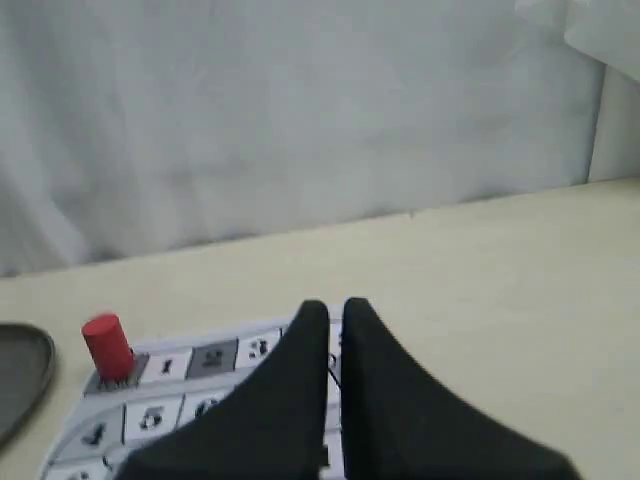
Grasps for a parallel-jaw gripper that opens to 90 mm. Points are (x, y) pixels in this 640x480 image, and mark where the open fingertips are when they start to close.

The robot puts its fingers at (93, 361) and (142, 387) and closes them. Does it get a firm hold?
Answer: No

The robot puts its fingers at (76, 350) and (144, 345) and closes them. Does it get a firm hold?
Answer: Yes

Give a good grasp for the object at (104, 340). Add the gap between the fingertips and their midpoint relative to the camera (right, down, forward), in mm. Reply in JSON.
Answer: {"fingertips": [[80, 361], [138, 335]], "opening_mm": 55, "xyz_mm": [-206, 126, 489]}

